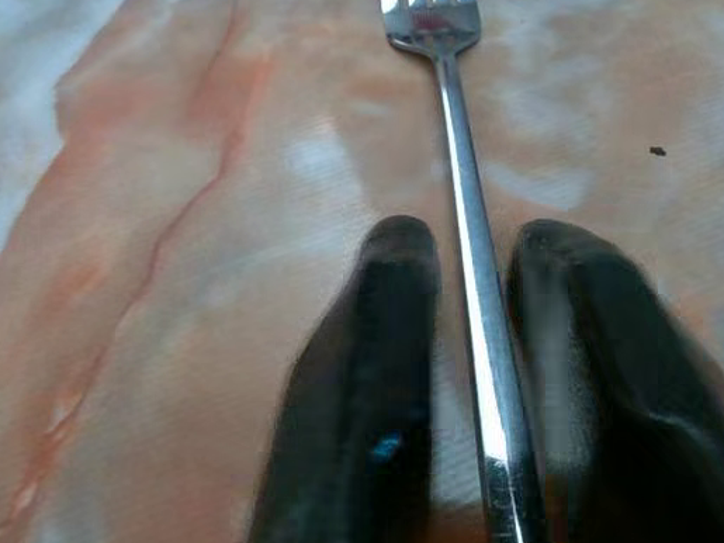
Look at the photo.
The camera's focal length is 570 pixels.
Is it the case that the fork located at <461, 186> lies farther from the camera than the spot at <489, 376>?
yes
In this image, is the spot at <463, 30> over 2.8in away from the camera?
yes
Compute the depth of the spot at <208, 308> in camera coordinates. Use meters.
0.107m
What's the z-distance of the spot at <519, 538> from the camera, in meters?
0.075m
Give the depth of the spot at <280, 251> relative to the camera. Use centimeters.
11.2cm
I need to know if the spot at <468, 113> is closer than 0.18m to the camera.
yes
